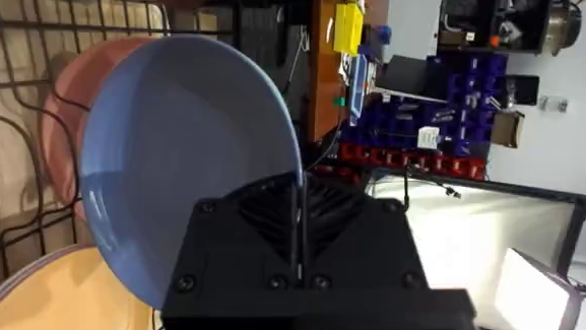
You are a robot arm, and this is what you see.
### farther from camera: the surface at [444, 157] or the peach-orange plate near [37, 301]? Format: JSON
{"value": "surface at [444, 157]"}

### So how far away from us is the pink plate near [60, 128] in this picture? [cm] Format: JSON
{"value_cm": 28.2}

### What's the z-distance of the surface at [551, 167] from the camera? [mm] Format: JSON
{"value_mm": 4070}

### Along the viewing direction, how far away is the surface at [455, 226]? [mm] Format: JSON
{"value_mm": 2474}

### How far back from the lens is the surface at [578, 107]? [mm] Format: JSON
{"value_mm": 3830}

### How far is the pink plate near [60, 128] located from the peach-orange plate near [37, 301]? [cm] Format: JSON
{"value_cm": 12.5}

